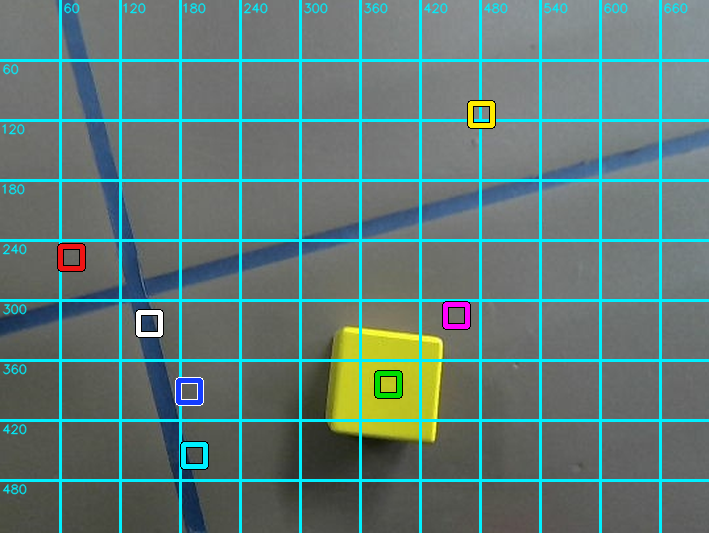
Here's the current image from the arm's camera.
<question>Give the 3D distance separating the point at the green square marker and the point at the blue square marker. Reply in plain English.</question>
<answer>11.1 cm</answer>
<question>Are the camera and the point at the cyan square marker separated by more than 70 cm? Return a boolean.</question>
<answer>false</answer>
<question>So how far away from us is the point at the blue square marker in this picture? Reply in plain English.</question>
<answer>Somewhere near 32.4 cm.</answer>
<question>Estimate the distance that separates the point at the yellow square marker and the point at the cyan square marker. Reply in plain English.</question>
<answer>25.0 cm or so.</answer>
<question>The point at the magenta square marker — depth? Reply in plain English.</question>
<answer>Roughly 34.5 cm from the viewpoint.</answer>
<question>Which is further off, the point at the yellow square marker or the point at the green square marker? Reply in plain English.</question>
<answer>The point at the yellow square marker is farther.</answer>
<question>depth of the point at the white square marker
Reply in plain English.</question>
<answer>That's 32.6 cm.</answer>
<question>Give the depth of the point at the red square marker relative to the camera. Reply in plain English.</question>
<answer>The depth is 32.6 cm.</answer>
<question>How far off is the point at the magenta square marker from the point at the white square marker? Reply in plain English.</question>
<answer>I'd say 16.8 cm.</answer>
